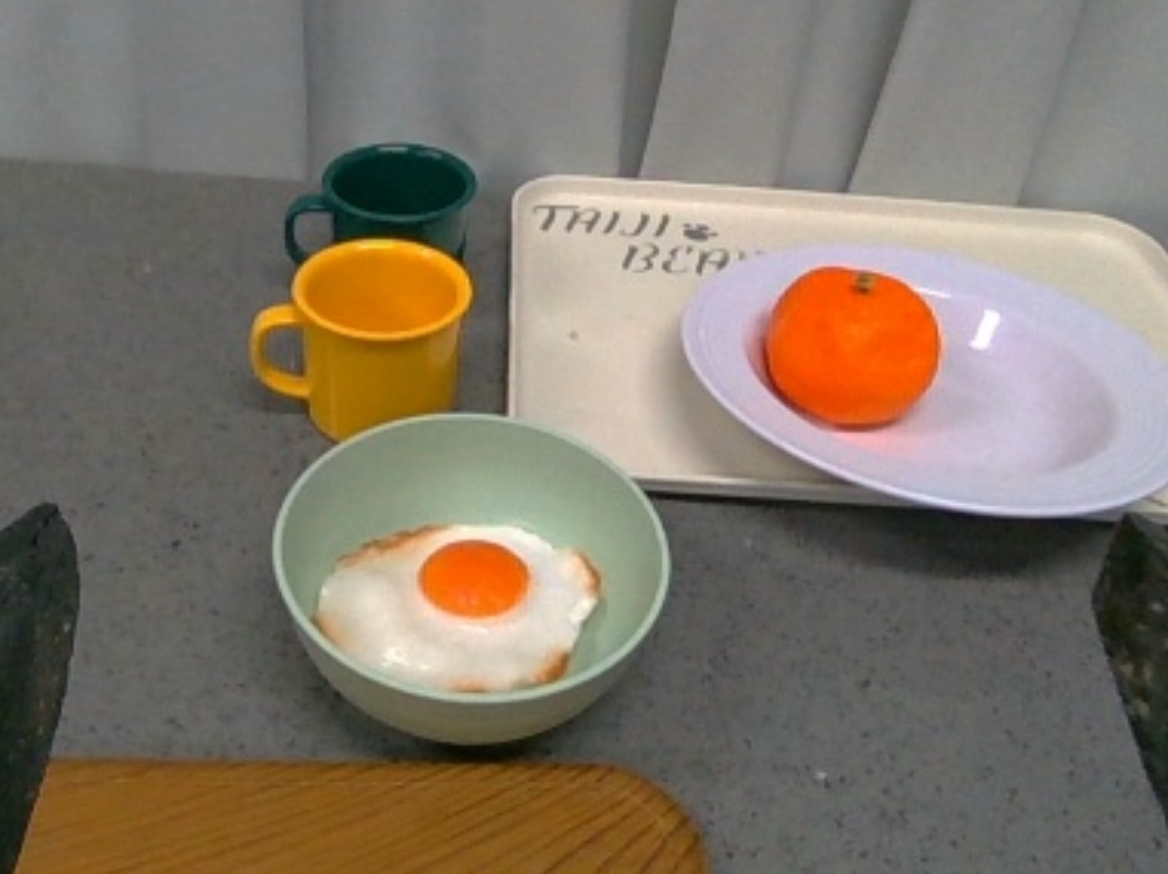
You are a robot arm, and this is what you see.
Input: To bring the orange located at x=850, y=338 to the plate located at x=1049, y=418, is the motion to the right or to the left in the image?
Output: right
Input: Which way, left or right, should the green bowl located at x=455, y=464 be dragged across the image to reach the orange located at x=850, y=338?
Output: right
Input: Do you think the orange located at x=850, y=338 is narrow enough for the gripper fingers if they open to 30 mm?
Output: Nope.
